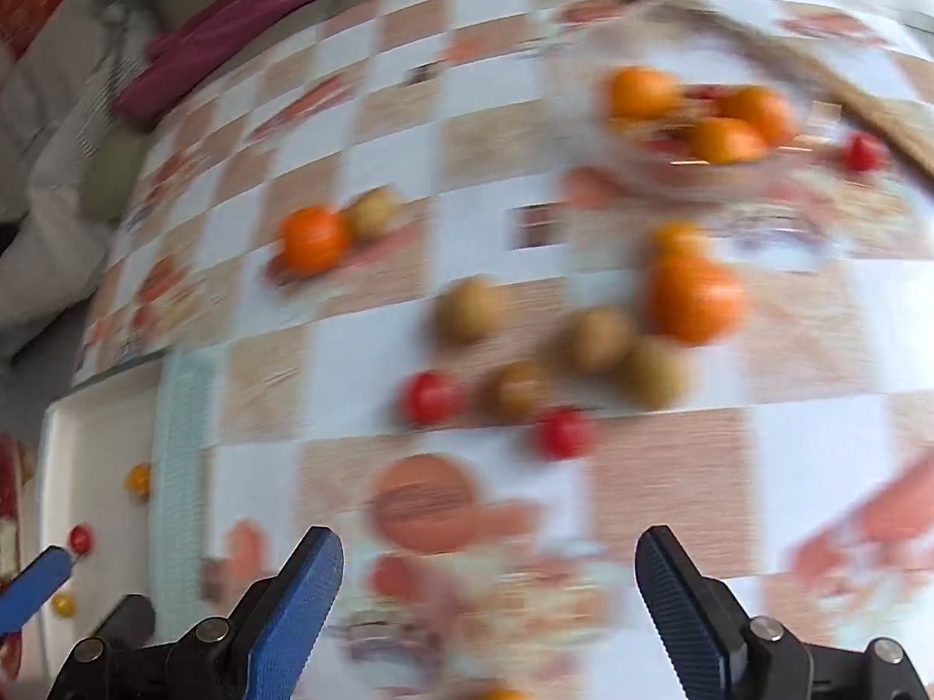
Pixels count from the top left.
Would the orange fruit seen at (314, 233) survive a crop that discards the right half of the image?
[A] no
[B] yes
Answer: B
To slide the red cherry tomato seen at (565, 430) away from the orange fruit seen at (314, 233), which way should I push it, left or right, from the camera's view?
[A] right
[B] left
Answer: A
If the image is revealed gradually from the bottom up, which of the red cherry tomato seen at (565, 430) or the orange fruit seen at (314, 233) appears last?
[A] the orange fruit
[B] the red cherry tomato
Answer: A
Looking from the bottom of the picture upward, is the orange fruit seen at (314, 233) seen later than the red cherry tomato seen at (565, 430)?
[A] yes
[B] no
Answer: A
